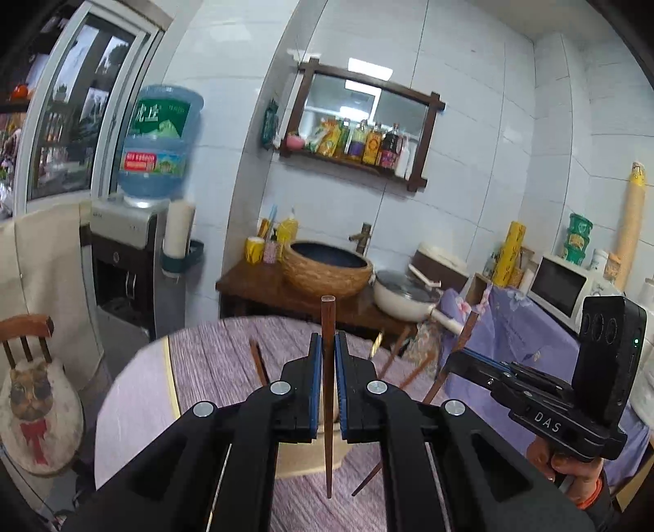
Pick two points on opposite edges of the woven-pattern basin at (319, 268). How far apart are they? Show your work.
Physical size ≈ 33.6 cm
Edge pixels: (283, 259), (367, 283)
Apparent size = sqrt((367 - 283)^2 + (283 - 259)^2) = 87 px
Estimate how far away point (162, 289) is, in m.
0.742
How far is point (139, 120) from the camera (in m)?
0.493
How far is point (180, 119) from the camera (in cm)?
57.0
